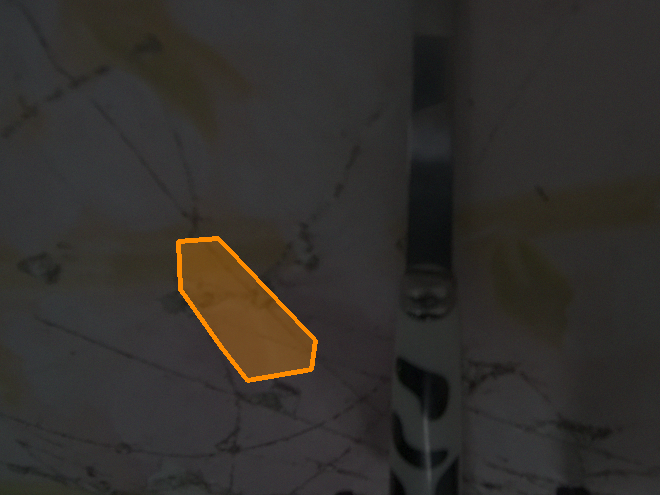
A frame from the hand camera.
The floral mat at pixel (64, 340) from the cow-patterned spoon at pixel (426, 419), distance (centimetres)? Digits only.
7.7
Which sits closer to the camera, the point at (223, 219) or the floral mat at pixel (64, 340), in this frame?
point at (223, 219)
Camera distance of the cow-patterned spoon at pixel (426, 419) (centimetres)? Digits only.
8.0
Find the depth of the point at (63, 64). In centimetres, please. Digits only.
8.7
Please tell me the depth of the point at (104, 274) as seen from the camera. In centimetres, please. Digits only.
10.5
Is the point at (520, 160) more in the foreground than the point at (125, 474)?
yes
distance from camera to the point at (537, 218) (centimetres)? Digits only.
7.1
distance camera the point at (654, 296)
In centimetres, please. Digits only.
7.0
